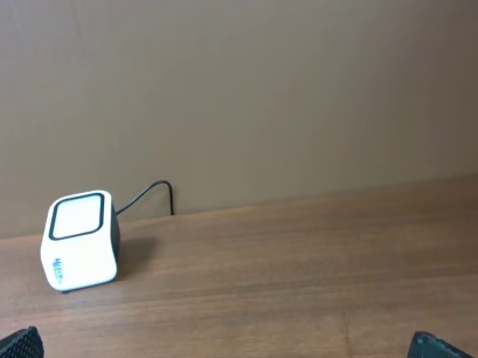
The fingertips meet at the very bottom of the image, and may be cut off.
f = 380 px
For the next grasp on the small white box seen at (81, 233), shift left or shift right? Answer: Left.
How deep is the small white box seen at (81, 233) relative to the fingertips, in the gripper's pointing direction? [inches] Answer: 14.0 in.
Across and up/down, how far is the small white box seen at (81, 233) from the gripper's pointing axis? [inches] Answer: Left 7.3 in and down 6.2 in.
